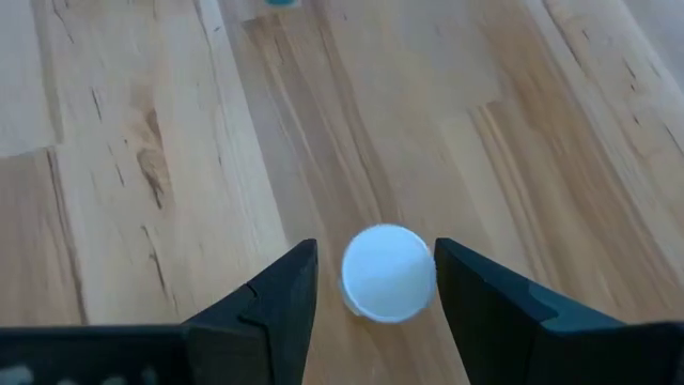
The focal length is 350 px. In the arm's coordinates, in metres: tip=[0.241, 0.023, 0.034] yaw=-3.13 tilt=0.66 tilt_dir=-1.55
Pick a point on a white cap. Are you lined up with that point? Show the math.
White cap: pixel (387, 272)
Spot straight below the gripper: (382, 251)
Error right in the picture ~ 0.000 m
Error up in the picture ~ -0.007 m
Picture right, in the arm's axes = (cos(yaw), sin(yaw)) = (cos(-3.13), sin(-3.13)) = (-1.000, -0.012)
Picture up, in the arm's axes = (-sin(yaw), cos(yaw)) = (0.012, -1.000)
Move = error right * picture right + error up * picture up = 0.000 * (-1.000, -0.012) + (-0.007) * (0.012, -1.000) = (0.000, 0.007) m
New position = tip + move = (0.241, 0.023) + (0.000, 0.007) = (0.241, 0.030) m
Distance to move = sqrt(0.000**2 + 0.007**2) = 0.007 m
Lined up (within 0.02 m)? 0.007 < 0.02, so yes
